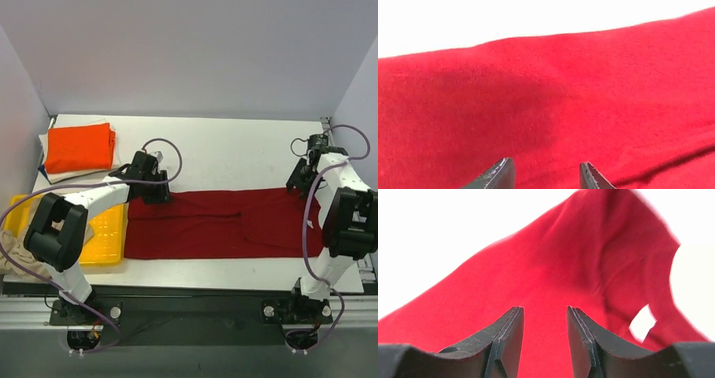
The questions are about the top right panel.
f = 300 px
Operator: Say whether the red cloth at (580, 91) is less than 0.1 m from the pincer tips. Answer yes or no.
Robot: Yes.
